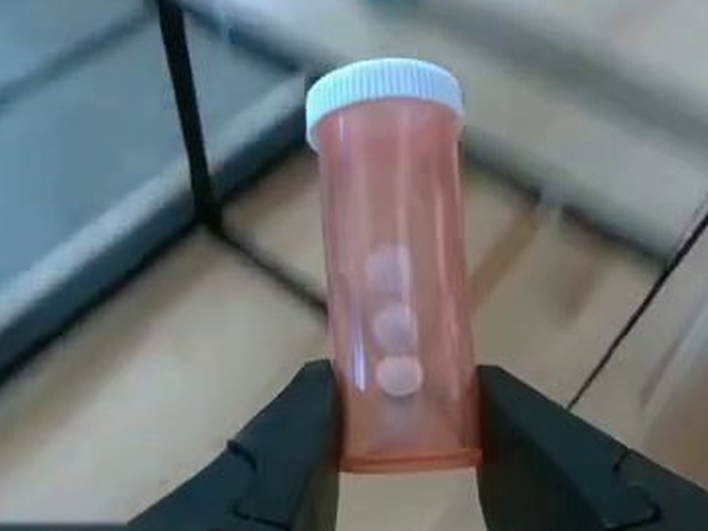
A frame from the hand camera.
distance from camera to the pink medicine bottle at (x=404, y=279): 101 mm
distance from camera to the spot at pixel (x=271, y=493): 63 mm
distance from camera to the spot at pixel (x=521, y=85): 200 mm
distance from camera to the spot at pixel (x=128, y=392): 290 mm
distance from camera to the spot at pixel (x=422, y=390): 96 mm
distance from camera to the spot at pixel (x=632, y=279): 338 mm
